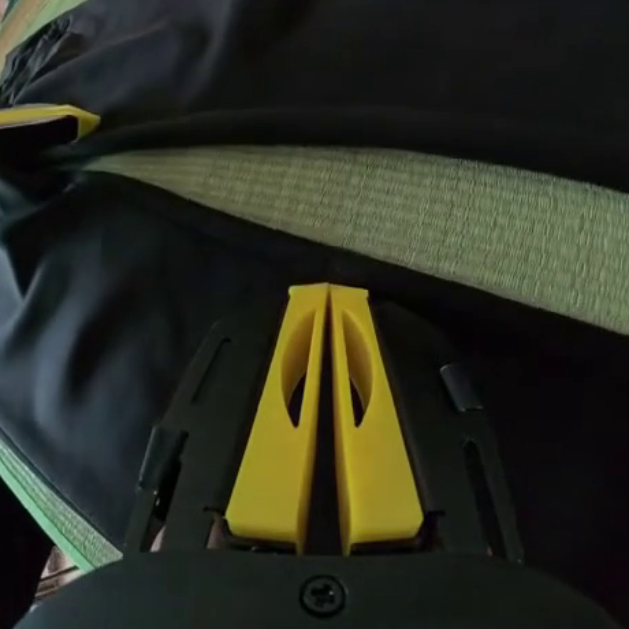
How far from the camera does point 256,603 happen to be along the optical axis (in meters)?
0.045

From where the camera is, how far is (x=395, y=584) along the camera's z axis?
0.153ft

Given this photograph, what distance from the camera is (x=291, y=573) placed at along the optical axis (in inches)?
1.91

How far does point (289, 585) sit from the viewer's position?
0.047m

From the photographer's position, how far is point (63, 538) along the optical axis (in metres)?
0.199

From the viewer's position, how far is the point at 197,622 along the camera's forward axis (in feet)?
0.139

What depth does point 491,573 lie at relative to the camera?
4.7 centimetres

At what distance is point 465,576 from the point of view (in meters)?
0.047
